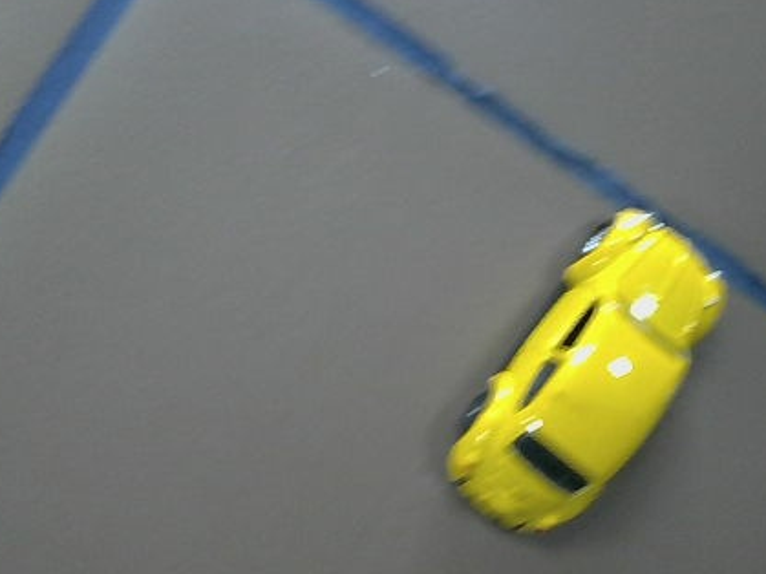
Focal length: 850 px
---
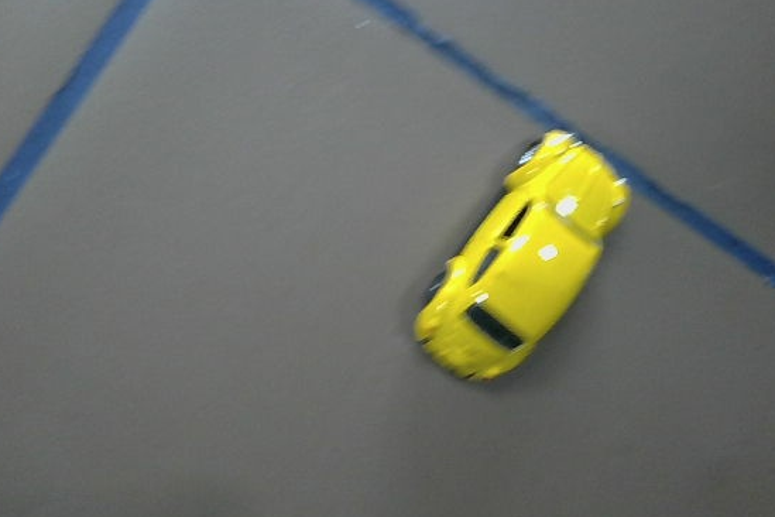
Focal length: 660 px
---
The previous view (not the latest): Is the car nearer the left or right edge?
Right
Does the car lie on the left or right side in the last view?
Right
